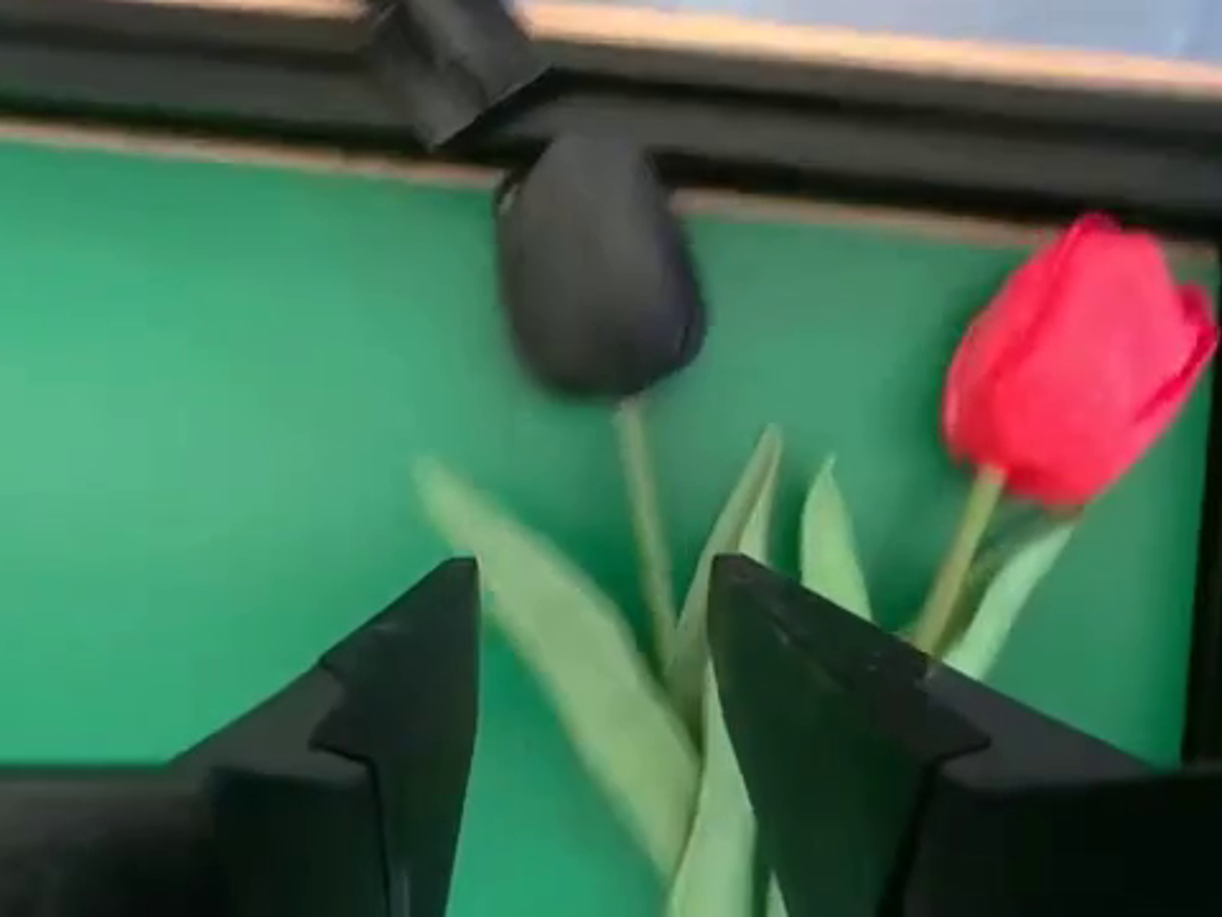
which way would the red tulip located at x=1075, y=357 have to go, left or right, to be in the middle of the frame horizontally?
Answer: left
Would you say the red tulip located at x=1075, y=357 is wider than 20 mm? Return a boolean.
Answer: true
The black tulip located at x=594, y=261 is the target. Which way does the red tulip located at x=1075, y=357 have to move in the image to reach it, right or left?
Answer: left
